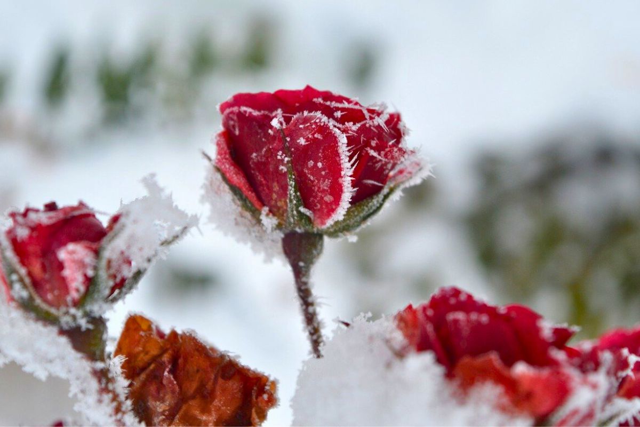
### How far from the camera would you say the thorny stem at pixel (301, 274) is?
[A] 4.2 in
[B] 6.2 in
B

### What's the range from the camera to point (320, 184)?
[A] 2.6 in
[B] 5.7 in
B

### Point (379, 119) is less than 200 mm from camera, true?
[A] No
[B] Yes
B

